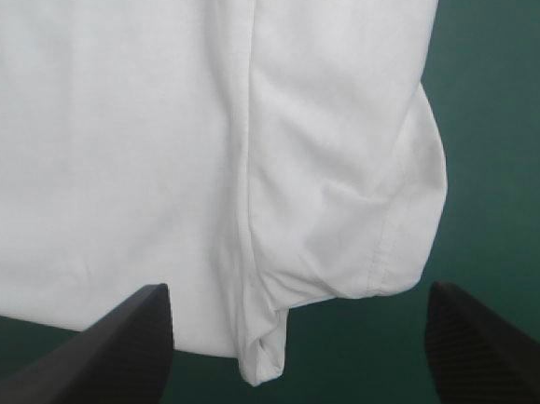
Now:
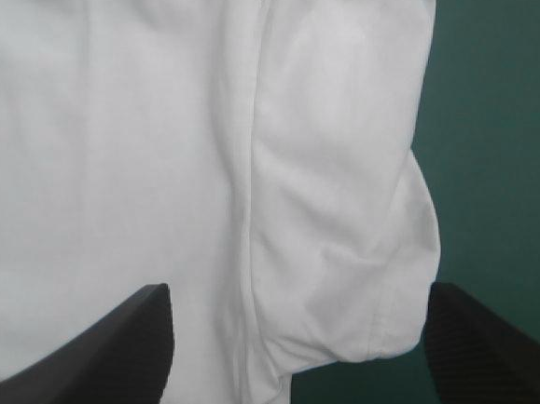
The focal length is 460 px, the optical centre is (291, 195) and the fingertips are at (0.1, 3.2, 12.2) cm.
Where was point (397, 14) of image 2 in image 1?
out of view
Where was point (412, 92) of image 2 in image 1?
[425, 17]
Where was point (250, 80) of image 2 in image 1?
[249, 1]
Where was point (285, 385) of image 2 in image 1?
[282, 320]
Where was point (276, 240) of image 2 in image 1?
[275, 175]
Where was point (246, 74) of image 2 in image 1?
out of view
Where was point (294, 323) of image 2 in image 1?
[292, 258]
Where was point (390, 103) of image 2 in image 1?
[400, 29]
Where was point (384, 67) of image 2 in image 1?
out of view
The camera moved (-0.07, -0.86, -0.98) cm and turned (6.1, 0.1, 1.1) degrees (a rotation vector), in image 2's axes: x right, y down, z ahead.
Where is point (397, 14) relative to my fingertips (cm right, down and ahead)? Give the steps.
In image 1: out of view, so can't triangulate
Estimated depth: about 22.8 cm
Right of the camera = (x - centre x) * depth / focal length = (397 - 291) * 22.8 / 460 = 5.3 cm
Down from the camera = (y - centre y) * depth / focal length = (14 - 195) * 22.8 / 460 = -9.0 cm
Offset = (right, down, depth) - fingertips = (5.3, -9.0, 22.8) - (0.1, 3.2, 12.2) = (5.2, -12.2, 10.6) cm
Between the fingers? no
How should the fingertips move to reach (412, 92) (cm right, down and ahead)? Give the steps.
In image 1: (425, 17)
Lens distortion: small
Corrected for the turn = (425, 17) rotated by (-6.1, -0.1, -1.1) degrees = (417, 69)
Parallax in y = 69 - 92 = -23 px
Pixels from centre = 69 - 195 = -126 px
Depth = (focal length * move down - pixels from centre * move ahead) / parallax = (460 * (-0.86) - (-126) * (-0.98)) / (-23) = (-395.6 - 123.48) / (-23) = -519.08 / (-23) = 22.6 cm
Right of the camera = (x - centre x) * depth / focal length = (412 - 291) * 22.6 / 460 = 5.9 cm
Down from the camera = (y - centre y) * depth / focal length = (92 - 195) * 22.6 / 460 = -5.1 cm
Offset = (right, down, depth) - fingertips = (5.9, -5.1, 22.6) - (0.1, 3.2, 12.2) = (5.8, -8.3, 10.4) cm
Between the fingers? no
